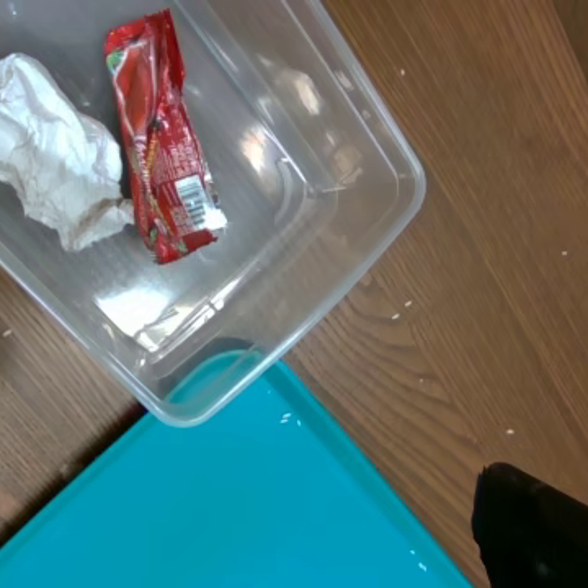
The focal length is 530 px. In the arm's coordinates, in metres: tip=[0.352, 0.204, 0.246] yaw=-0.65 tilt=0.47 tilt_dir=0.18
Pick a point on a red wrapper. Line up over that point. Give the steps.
Red wrapper: pixel (180, 219)
Going straight down, the gripper lands at: (91, 304)
Offset right in the image: about 0.049 m
Offset up in the image: about 0.053 m
Image right, in the arm's axes = (cos(yaw), sin(yaw)) = (cos(-0.65), sin(-0.65)) = (0.796, -0.605)
Image up, in the arm's axes = (-sin(yaw), cos(yaw)) = (0.605, 0.796)
Move = offset right * image right + offset up * image up = 0.049 * (0.796, -0.605) + 0.053 * (0.605, 0.796) = (0.071, 0.013) m
Goal = tip + move = (0.352, 0.204) + (0.071, 0.013) = (0.423, 0.217) m
Length of the move = sqrt(0.071^2 + 0.013^2) = 0.072 m
Already lined up (within 0.02 m)? 0.072 >= 0.02, so no
